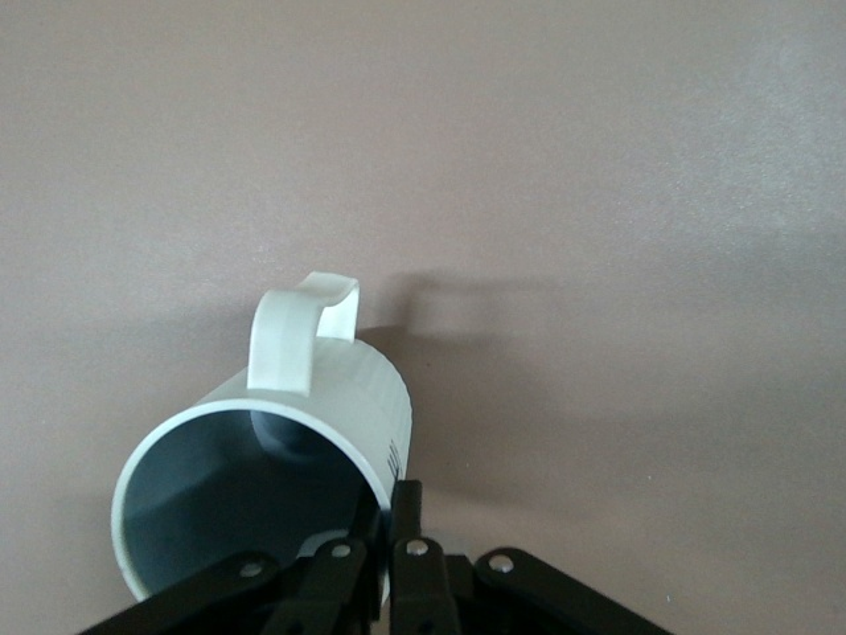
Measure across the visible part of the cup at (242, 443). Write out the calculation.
Physical span ≈ 10.5 cm
Endpoints: (113, 503), (398, 373)
Span in the image = √((398 - 113)² + (503 - 373)²) = 313 px
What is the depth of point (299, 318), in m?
0.143
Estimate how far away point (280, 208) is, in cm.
23.8
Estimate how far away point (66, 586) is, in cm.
27.4
